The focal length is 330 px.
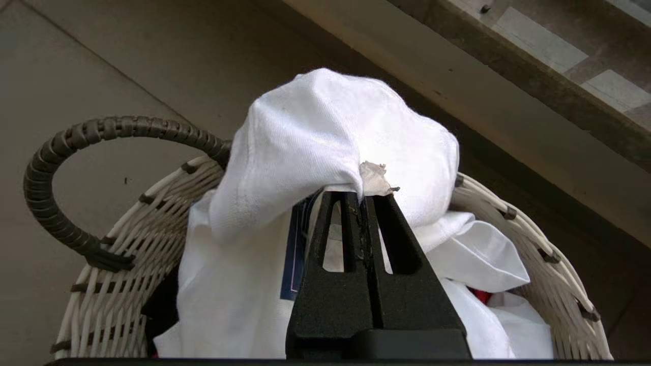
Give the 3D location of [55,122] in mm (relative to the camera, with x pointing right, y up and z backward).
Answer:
(-500, 112, -604)

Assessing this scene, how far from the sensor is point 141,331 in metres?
0.296

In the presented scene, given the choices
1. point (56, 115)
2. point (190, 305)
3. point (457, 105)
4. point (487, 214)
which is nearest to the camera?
point (190, 305)

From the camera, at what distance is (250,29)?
2.005 ft

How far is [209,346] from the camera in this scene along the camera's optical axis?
172 mm

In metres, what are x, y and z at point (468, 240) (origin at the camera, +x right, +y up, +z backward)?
(0.091, -0.037, -0.217)

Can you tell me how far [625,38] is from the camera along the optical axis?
0.305 m

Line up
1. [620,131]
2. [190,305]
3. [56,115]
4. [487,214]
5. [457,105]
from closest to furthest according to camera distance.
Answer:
[190,305] → [487,214] → [620,131] → [457,105] → [56,115]

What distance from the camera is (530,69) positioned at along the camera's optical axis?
31.6 centimetres

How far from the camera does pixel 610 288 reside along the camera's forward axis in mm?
547

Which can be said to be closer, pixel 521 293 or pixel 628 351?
pixel 521 293

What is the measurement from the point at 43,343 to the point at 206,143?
1.975ft

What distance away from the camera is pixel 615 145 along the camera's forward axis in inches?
12.82

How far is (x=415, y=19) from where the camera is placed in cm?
35.5

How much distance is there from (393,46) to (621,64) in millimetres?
246

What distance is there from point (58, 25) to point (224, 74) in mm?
336

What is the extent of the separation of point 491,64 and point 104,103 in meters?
0.635

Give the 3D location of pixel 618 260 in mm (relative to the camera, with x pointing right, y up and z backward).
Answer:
(482, -128, -550)

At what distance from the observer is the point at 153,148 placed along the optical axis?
0.592m

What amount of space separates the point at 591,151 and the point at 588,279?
289mm

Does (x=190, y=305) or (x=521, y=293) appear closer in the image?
(x=190, y=305)

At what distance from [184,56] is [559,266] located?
0.640 meters

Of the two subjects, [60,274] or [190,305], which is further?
[60,274]
